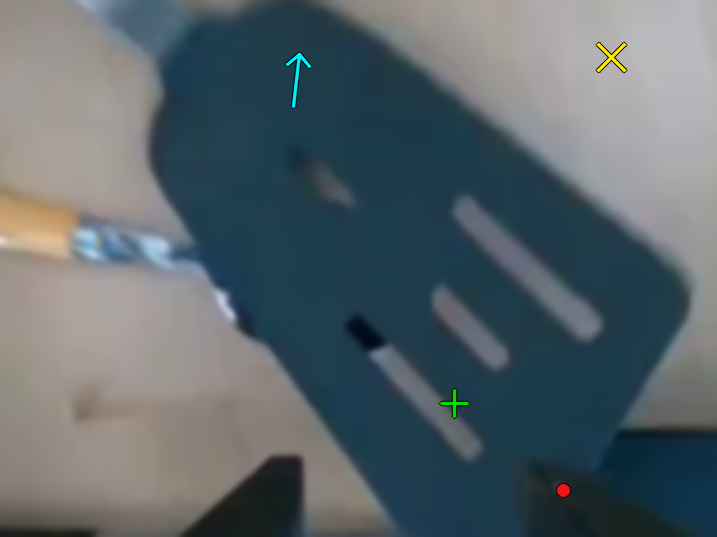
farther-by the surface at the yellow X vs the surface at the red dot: 13.7 centimetres
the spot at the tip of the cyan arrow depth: 23.3 centimetres
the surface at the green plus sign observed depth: 20.1 centimetres
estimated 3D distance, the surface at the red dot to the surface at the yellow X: 16.1 centimetres
